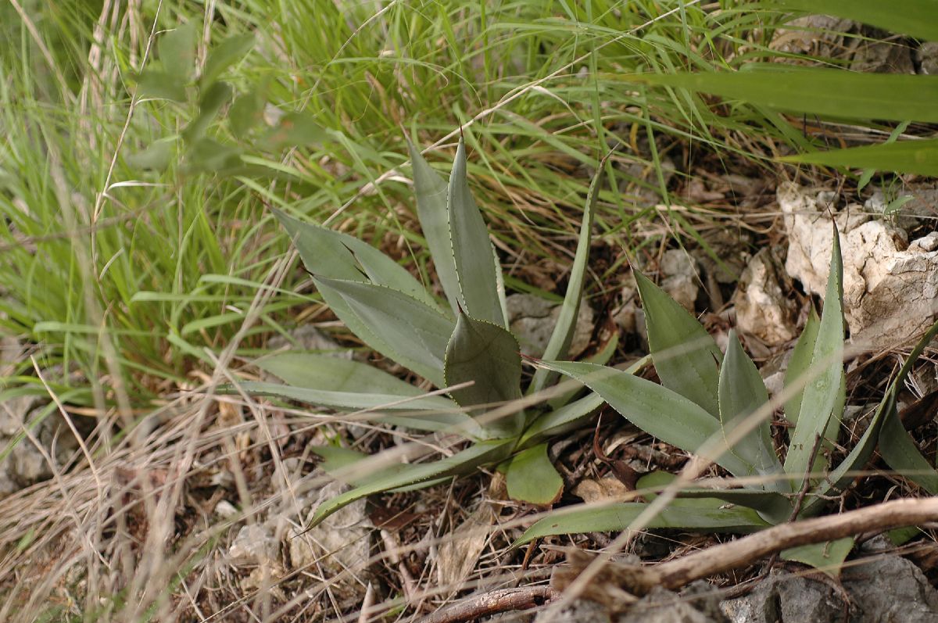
I'm wondering how far the point at (488, 392) is from the grey-green succulent leaf seen at (821, 371). I need it in centimeters. Tell me briefly.
Answer:
Just about 29.8 centimeters.
I need to know which of the brown dry leaf seen at (463, 548) and the grey-green succulent leaf seen at (821, 371) is farther from the camera. Answer in a sentence.
Answer:
The brown dry leaf is farther.
Estimate how far from the lens the broad green leaf seen at (633, 510) is. I need it in centimeters. Answer in a sentence.
Answer:
Its depth is about 87.8 centimeters.
When you look at this picture and think about how far things are from the camera, which would you say is nearer, the point at (700, 395) or the point at (785, 314)? Answer in a sentence.
Answer:
The point at (700, 395) is closer to the camera.
Compute the depth of the agave plant seen at (435, 345) in camera coordinates. I need it in centimeters. Answer in a sentence.
Answer:
I'd say 103.0 centimeters.
What's the distance to the point at (488, 392) from the camera position? I need it in centimeters. Answer in a sentence.
Answer:
The point at (488, 392) sits about 100.4 centimeters away.
